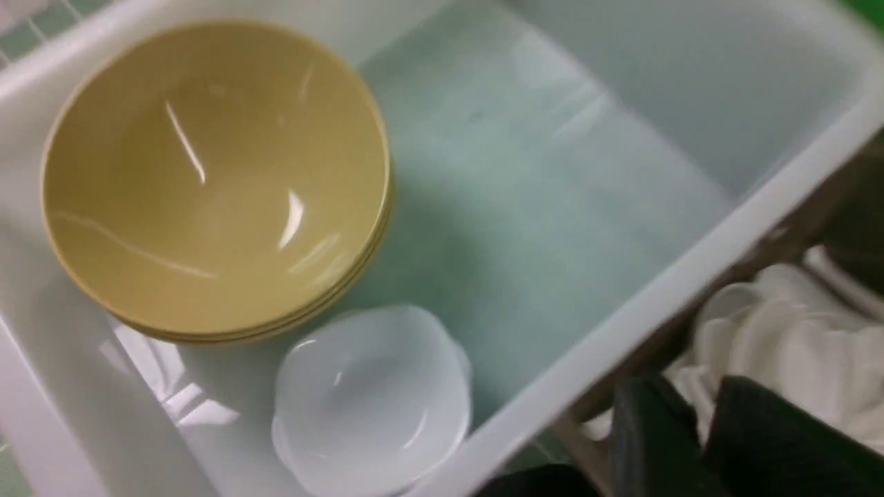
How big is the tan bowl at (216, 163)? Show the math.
Real size ≈ 20.4 cm
Edge pixels: (47, 226), (385, 131)
Apparent size = sqrt((385 - 47)^2 + (226 - 131)^2) = 351 px
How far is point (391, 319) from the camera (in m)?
0.422
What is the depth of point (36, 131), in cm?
42.2
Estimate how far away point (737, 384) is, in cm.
10.4
